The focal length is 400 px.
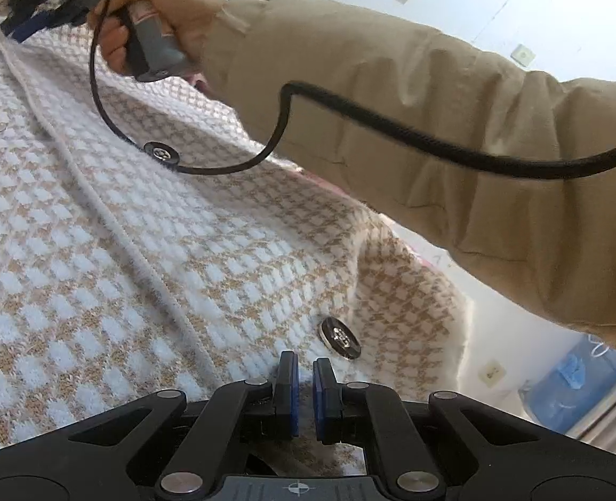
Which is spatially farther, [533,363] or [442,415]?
[533,363]

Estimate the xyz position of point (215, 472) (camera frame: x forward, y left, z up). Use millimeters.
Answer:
(60, 16, -38)

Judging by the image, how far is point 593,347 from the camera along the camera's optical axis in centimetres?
110.8

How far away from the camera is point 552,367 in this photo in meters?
1.303

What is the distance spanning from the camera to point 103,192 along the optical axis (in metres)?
0.163

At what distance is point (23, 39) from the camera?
21.7 centimetres

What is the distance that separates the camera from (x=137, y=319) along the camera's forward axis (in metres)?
0.122

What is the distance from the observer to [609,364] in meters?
1.056

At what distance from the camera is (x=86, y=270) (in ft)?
0.397

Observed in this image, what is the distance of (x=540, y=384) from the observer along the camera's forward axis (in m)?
1.288

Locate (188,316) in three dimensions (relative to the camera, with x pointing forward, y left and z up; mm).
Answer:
(137, 43, -23)

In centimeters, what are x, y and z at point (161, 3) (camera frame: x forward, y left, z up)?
(21.3, 9.5, 16.5)

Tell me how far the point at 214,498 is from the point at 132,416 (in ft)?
0.113

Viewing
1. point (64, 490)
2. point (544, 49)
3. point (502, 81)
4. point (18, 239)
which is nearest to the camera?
point (64, 490)

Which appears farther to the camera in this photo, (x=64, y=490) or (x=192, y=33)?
(x=192, y=33)

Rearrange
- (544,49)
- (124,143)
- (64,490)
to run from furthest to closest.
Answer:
1. (544,49)
2. (124,143)
3. (64,490)

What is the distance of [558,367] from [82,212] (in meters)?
1.600

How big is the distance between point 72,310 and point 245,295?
75mm

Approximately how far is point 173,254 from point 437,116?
146 mm

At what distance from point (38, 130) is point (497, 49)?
5.642 ft

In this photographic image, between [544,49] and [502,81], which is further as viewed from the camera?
[544,49]

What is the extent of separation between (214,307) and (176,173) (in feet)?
0.391

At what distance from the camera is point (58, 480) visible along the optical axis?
1.98 inches
